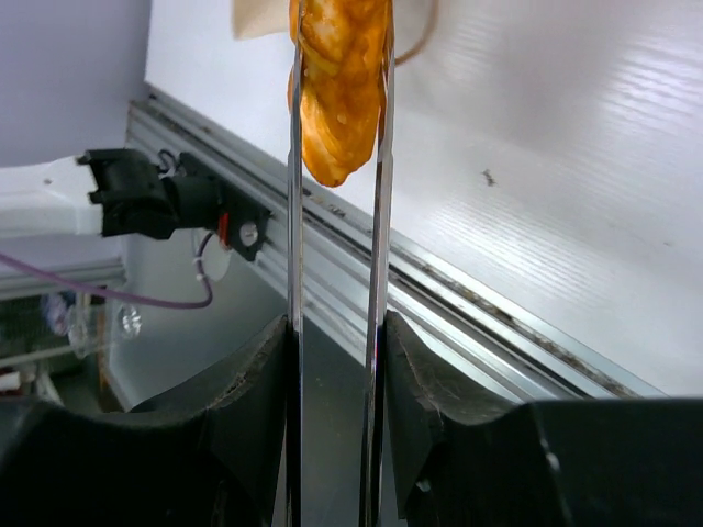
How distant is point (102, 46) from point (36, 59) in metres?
0.087

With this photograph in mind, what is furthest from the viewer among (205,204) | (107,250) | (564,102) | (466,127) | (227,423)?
(107,250)

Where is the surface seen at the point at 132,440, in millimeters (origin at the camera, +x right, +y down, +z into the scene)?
(-23, 18, 44)

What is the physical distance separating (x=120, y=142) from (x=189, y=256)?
0.260m

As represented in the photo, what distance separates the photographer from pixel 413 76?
336mm

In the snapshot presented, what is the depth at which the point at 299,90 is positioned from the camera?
0.175 metres

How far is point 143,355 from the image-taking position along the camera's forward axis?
2.607 ft

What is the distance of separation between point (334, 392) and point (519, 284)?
23.0 centimetres

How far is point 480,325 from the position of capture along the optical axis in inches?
12.89

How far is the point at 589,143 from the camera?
0.853ft

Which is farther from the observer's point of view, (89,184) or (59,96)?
(59,96)

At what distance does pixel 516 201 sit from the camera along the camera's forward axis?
0.295 metres

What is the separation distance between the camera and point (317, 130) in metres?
0.186

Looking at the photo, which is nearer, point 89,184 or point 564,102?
point 564,102

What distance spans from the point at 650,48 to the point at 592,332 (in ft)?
0.543

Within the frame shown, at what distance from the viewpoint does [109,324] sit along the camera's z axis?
0.801 m

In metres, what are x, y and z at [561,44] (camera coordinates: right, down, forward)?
(0.127, -0.136, 0.262)

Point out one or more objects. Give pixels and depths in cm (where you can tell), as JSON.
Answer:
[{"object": "loaf", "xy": [338, 89], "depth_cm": 17.2}, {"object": "tong blades", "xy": [293, 253]}]
